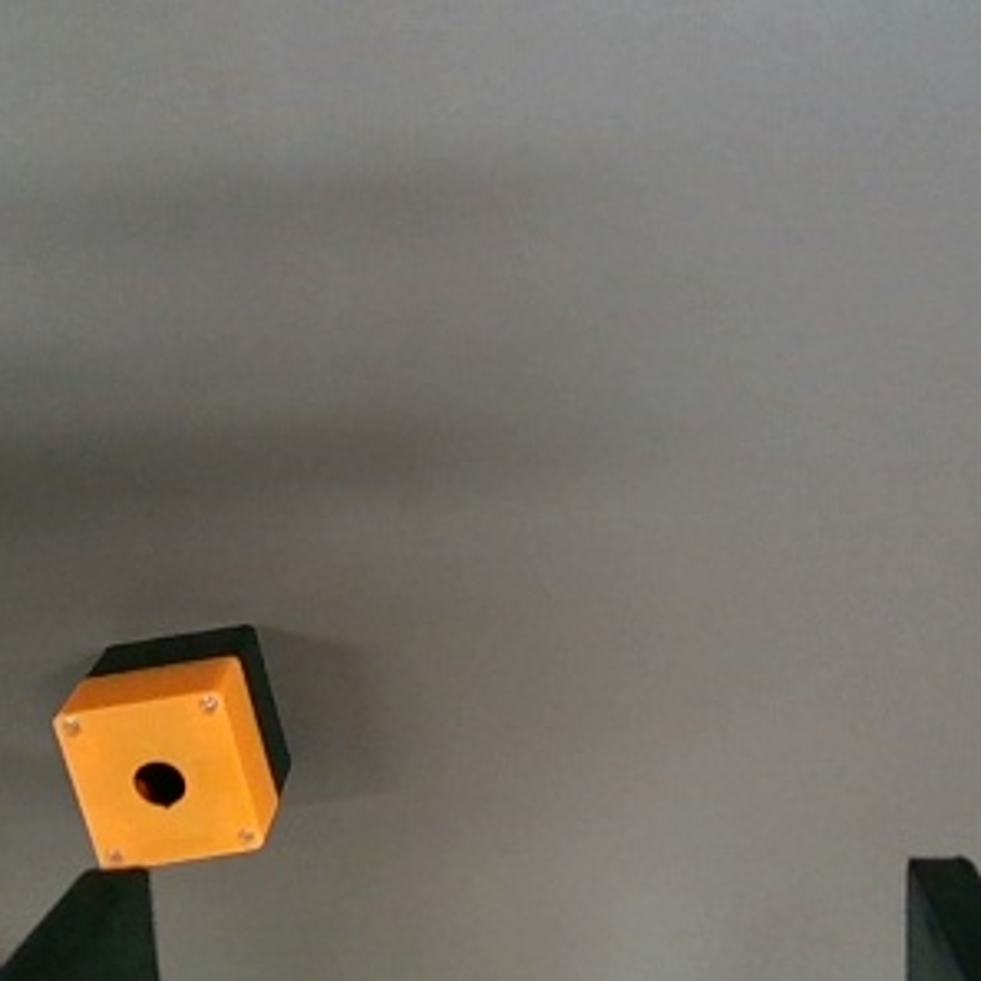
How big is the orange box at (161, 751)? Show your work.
Physical size ≈ 9.3 cm
Opposite edges: (68, 768), (283, 731)
Apparent size = √((283 - 68)² + (768 - 731)²) = 218 px
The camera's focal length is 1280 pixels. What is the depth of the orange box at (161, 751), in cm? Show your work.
Distance from the camera = focal length · physical size / apparent size = 1280 · 9.3 / 218 = 54.6 cm
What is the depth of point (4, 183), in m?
0.523
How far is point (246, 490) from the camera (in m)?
0.565
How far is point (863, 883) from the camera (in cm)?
63.8
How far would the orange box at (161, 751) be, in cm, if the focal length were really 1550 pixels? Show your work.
Distance from the camera = focal length · physical size / apparent size = 1550 · 9.3 / 218 = 66.1 cm
